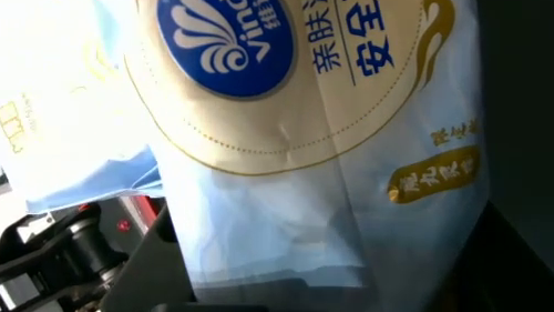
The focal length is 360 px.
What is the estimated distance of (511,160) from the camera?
23.7cm

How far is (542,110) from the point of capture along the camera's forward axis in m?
0.233

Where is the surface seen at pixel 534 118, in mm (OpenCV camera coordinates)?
(172, -25, 234)

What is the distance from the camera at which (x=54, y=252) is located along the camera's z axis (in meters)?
0.894

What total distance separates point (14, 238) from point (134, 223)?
27.6 cm

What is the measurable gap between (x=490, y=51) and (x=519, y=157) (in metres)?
0.074

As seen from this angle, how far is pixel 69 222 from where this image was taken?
0.926 meters

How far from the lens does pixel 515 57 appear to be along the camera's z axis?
23.5 centimetres

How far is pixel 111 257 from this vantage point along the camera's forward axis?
92.3cm

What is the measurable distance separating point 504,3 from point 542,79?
5.7 cm

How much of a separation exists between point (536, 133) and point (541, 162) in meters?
0.020

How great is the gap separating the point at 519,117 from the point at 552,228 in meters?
0.077

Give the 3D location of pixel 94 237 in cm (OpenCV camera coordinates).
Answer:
(-46.1, 20.5, 93.7)

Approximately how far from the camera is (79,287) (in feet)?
2.913

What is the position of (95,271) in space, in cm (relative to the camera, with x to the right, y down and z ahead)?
(-44.2, 28.2, 90.5)

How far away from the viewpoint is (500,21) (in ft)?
0.779

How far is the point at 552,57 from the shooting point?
0.232m
